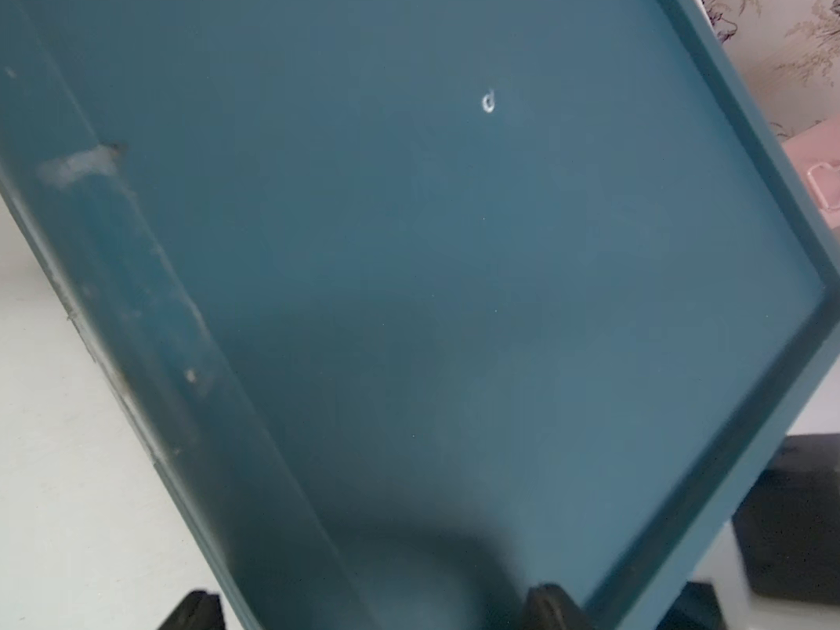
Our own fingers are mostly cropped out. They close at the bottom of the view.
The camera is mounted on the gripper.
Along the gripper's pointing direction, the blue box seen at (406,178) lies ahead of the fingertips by 51 millimeters.
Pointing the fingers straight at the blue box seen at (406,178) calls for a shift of 6 millimeters right and 61 millimeters up.
